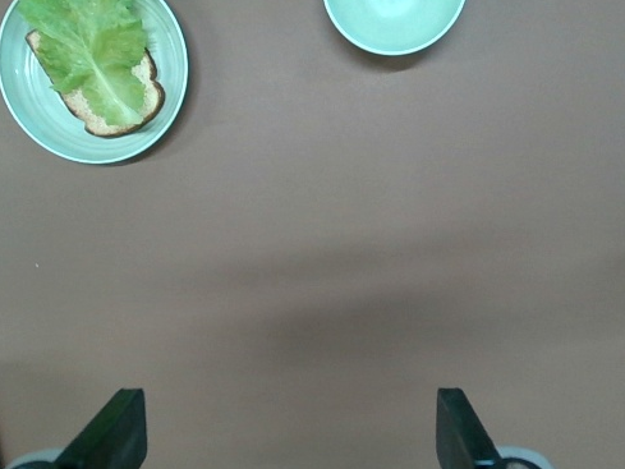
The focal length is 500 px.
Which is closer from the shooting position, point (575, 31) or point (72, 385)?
point (575, 31)

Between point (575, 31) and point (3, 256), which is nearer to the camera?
point (575, 31)

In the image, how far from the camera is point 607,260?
526 millimetres

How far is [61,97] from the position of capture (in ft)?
1.680

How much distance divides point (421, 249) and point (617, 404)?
28.5 cm

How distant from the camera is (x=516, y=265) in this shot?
1.749ft

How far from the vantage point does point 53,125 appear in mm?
523

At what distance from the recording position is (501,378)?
555 mm

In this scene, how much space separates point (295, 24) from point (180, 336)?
14.36 inches

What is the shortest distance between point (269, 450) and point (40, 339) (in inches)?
11.60

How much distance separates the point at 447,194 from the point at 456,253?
2.56 inches

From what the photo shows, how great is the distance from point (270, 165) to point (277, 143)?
0.97 inches

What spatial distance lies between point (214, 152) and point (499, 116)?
304 mm

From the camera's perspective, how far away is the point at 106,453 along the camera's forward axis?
127 millimetres

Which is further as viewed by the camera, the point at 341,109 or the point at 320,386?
the point at 320,386

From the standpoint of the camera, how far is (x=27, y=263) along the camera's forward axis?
0.567m

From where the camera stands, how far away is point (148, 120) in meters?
0.519

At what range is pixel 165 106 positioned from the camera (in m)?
0.519

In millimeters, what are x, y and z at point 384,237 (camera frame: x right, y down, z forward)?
(78, 2, 537)

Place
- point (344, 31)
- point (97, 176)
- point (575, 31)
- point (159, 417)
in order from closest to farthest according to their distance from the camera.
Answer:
point (344, 31)
point (575, 31)
point (97, 176)
point (159, 417)

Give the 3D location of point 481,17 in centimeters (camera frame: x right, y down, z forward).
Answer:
(17.3, -22.3, 49.2)

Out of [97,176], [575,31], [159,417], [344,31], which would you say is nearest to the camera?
[344,31]

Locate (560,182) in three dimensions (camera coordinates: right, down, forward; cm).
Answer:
(26.3, -5.6, 51.5)
